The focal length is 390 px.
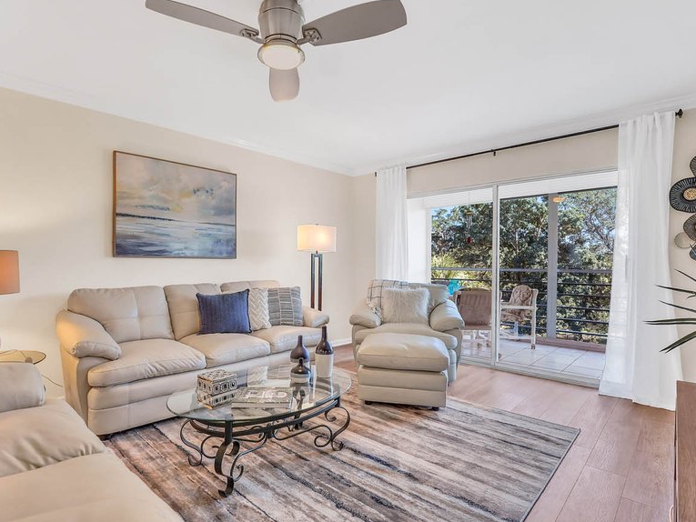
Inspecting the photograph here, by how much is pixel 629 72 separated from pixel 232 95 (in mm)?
3013

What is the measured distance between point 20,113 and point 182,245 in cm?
159

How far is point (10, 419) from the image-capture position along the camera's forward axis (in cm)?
153

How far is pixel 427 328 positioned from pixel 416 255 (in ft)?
5.55

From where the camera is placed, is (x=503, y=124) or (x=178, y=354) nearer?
(x=178, y=354)

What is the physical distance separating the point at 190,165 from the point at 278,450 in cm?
284

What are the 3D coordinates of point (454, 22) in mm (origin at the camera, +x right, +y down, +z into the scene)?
(603, -1371, 2261)

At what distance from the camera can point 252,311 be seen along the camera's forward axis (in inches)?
145

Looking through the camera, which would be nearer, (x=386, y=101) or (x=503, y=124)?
(x=386, y=101)

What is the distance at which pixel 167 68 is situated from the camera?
2.73m

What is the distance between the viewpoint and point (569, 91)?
3.23 m

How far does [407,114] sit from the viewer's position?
3658 millimetres

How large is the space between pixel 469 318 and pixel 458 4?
3604 millimetres

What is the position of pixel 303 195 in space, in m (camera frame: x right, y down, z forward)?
(-0.60, -0.85, 5.02)

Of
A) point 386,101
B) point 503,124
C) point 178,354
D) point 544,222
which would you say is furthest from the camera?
point 544,222

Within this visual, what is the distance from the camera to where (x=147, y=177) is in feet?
11.4

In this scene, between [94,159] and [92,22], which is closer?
[92,22]

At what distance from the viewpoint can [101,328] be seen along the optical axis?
2.77m

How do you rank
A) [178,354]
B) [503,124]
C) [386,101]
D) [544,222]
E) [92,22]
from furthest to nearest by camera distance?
[544,222] → [503,124] → [386,101] → [178,354] → [92,22]

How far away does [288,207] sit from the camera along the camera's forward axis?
4.83 meters

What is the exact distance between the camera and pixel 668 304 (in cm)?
323

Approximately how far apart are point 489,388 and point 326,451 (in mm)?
1973

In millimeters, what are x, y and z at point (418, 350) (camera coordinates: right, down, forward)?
(535, 699, 3055)
